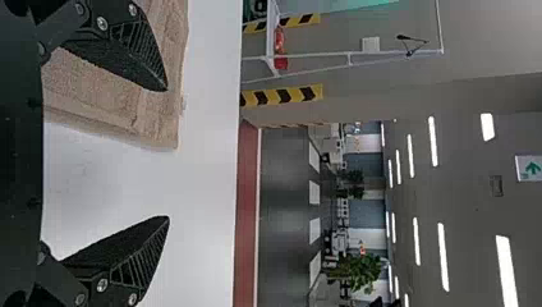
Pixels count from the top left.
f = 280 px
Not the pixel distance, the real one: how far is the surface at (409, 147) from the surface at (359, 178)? About 4.80 metres
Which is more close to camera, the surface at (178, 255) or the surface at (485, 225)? The surface at (178, 255)
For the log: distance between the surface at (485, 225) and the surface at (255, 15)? About 3.94 metres
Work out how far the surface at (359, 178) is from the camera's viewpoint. About 12.62 metres
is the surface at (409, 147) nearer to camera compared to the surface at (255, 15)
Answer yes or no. No
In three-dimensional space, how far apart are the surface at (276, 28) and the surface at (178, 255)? About 2.04 metres
